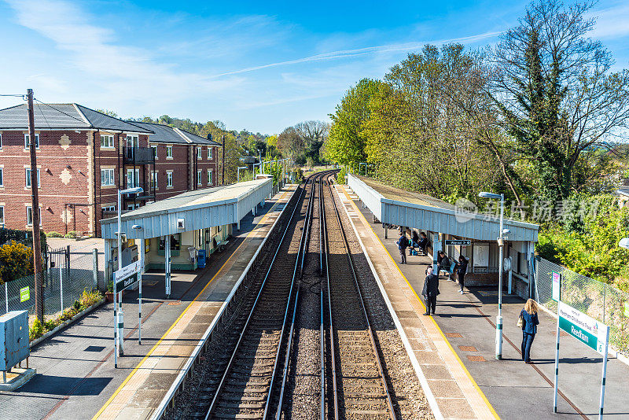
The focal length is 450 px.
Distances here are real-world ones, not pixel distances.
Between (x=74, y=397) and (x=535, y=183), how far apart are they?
88.0 feet

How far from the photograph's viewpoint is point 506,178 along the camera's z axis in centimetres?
2908

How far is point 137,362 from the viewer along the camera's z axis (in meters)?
12.0

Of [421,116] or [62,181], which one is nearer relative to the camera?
[62,181]

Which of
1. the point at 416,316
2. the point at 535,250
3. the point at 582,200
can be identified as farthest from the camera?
the point at 582,200

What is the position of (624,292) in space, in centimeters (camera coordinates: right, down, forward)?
(939, 249, 1355)

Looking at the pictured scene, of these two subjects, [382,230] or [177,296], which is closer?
[177,296]

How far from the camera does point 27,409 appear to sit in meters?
9.76

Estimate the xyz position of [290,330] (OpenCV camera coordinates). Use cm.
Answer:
(-81, 407, 1511)

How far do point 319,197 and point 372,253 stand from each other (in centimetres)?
3363

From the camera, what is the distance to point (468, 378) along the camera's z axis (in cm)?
1118

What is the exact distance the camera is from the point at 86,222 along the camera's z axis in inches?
1273

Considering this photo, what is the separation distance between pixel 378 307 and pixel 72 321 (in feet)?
36.6

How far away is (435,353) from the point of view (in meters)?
12.7

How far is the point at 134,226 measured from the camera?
57.5 feet

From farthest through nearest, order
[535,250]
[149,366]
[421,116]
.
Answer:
[421,116]
[535,250]
[149,366]

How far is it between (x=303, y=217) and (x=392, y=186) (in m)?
9.96

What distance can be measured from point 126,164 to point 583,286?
32503 millimetres

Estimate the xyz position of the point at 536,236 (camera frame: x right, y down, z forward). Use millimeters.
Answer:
(8909, 1057, 17953)

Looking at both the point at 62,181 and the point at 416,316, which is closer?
the point at 416,316

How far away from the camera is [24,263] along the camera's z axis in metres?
19.7

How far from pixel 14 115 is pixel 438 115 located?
34.3 metres

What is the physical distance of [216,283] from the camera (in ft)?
65.3
